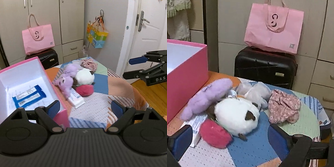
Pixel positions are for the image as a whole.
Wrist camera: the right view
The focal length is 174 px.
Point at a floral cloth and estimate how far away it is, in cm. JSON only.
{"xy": [283, 106], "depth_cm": 37.3}
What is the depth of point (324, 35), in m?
0.918
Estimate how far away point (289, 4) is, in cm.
89.9
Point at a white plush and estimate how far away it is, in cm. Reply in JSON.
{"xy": [237, 116], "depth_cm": 31.5}
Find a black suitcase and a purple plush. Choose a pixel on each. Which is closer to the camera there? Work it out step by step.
Black suitcase: pixel (265, 67), depth ~ 94.0 cm
Purple plush: pixel (206, 95), depth ~ 33.4 cm
Comparison: 33.4 < 94.0
Closer: purple plush
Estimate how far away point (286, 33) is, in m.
0.884
